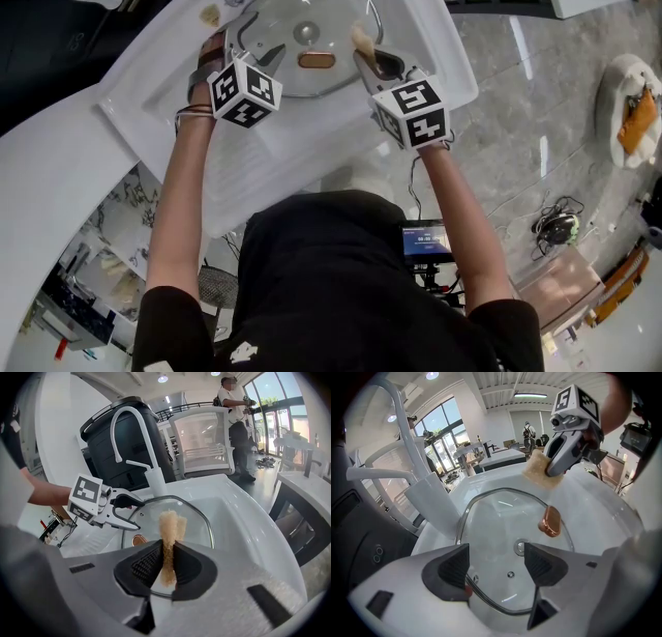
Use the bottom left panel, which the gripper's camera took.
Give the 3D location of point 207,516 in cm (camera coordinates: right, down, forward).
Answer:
(14.4, 4.3, 25.7)

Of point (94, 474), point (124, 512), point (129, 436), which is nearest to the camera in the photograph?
point (124, 512)

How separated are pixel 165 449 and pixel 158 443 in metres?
0.071

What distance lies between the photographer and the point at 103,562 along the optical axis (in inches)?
1.70

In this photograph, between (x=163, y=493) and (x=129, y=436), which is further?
(x=129, y=436)

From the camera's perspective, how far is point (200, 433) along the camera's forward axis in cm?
44.9

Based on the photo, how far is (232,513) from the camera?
0.160 metres

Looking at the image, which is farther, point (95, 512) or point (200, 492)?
point (200, 492)

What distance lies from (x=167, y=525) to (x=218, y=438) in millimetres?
767

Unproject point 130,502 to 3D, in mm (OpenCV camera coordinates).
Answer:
(-118, -4, 254)

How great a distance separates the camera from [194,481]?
297 millimetres

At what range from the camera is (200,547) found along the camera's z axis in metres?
0.078

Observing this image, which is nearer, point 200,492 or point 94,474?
point 200,492

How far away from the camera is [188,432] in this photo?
1.541ft

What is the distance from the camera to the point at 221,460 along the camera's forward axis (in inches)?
21.04

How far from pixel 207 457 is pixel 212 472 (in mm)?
132

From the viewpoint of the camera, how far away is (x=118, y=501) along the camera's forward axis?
23.5 cm

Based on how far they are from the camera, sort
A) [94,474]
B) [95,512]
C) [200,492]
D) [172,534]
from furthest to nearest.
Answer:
1. [94,474]
2. [200,492]
3. [95,512]
4. [172,534]

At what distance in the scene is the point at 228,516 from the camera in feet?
0.566

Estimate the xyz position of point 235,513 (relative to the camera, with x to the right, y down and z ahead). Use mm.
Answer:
(167, 25, 156)

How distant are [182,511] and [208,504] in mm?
89

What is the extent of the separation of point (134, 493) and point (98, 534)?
0.264 metres

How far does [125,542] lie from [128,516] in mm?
101
